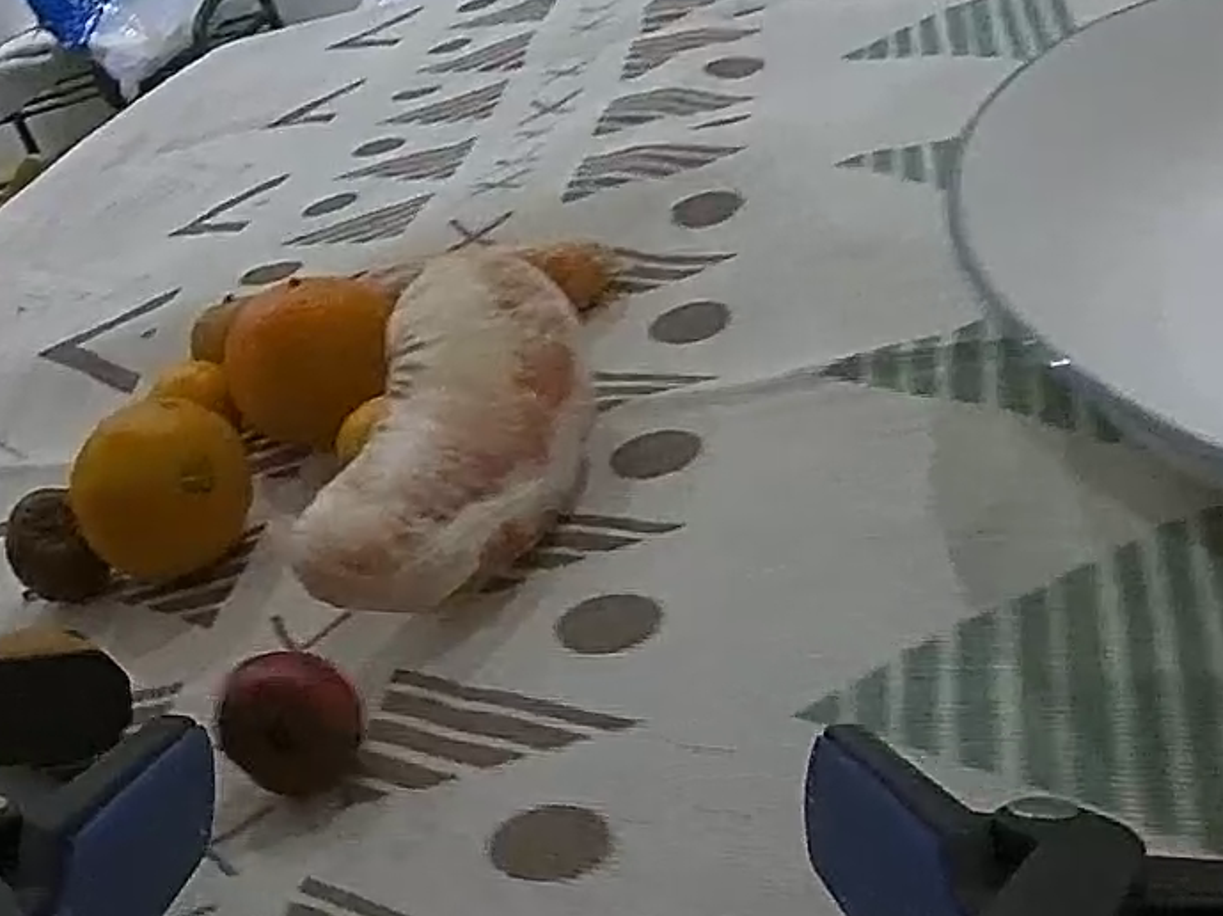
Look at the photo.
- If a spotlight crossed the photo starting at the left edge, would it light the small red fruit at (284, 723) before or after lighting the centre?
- before
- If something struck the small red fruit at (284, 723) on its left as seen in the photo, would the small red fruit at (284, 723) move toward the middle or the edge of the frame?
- the middle
